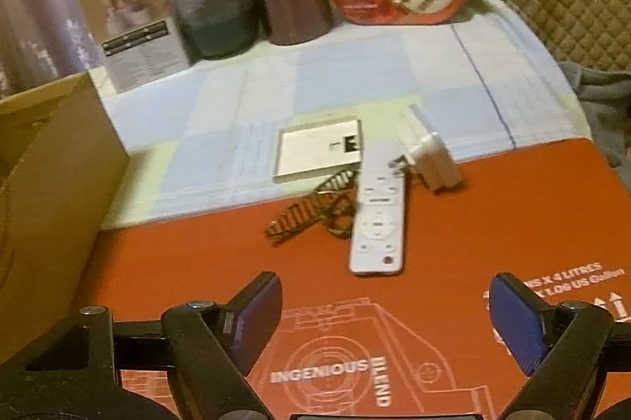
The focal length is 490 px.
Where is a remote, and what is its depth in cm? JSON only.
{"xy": [378, 236], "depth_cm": 38.1}
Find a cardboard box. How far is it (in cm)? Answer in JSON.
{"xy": [127, 12], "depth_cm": 61.7}
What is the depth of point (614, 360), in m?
0.08
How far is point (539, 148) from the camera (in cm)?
45.0
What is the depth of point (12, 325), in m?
0.28
